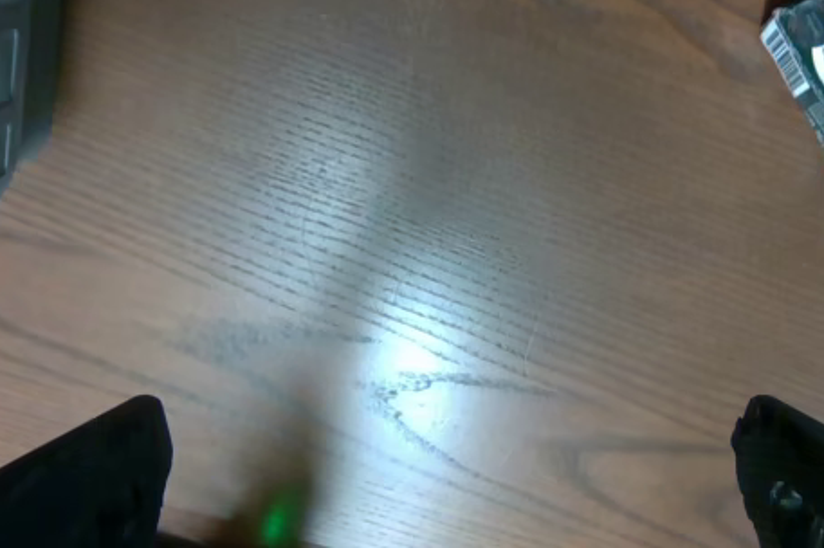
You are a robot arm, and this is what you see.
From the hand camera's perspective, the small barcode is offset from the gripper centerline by 36 mm up.
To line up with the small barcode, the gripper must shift right.
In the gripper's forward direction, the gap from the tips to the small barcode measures 168 mm.
